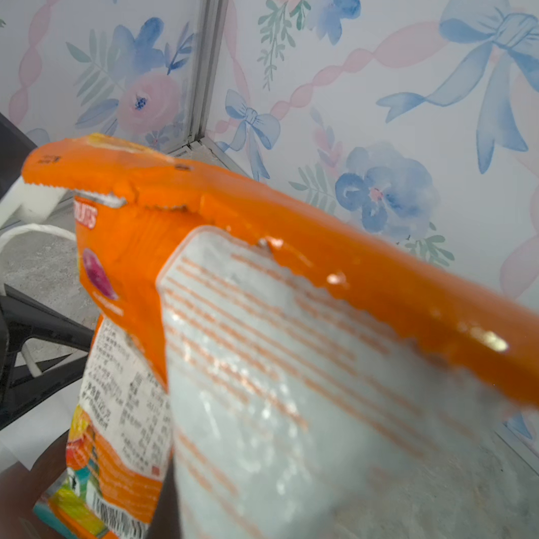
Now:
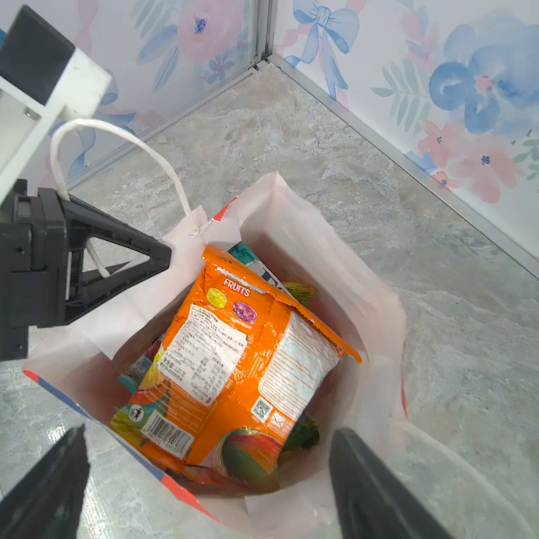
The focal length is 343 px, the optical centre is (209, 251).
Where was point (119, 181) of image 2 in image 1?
[43, 242]
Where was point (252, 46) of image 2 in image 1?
[186, 127]
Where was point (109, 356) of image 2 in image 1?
[28, 465]
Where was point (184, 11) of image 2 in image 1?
[127, 89]
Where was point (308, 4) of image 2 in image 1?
[238, 104]
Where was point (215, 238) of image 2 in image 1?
moved
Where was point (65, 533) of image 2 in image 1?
on the gripper
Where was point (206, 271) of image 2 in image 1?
moved
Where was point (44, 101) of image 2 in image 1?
out of view
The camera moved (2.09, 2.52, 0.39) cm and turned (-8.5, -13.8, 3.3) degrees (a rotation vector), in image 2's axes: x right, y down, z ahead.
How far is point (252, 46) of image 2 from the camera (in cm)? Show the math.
Match in image 1: (186, 127)
Lens distortion: small, but non-square pixels can throw off triangulation
Estimated depth ≈ 71.1 cm
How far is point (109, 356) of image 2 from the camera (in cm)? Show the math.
Match in image 1: (28, 465)
Lens distortion: small, but non-square pixels can throw off triangulation
Estimated depth ≈ 24.7 cm
